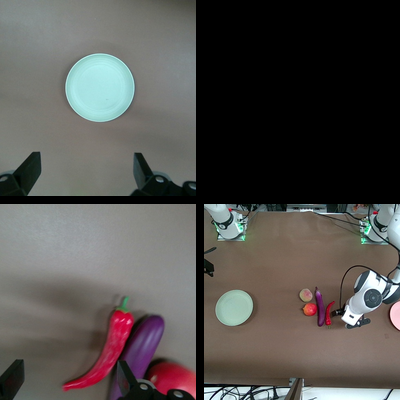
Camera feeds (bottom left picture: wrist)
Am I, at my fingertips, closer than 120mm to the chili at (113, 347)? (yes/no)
yes

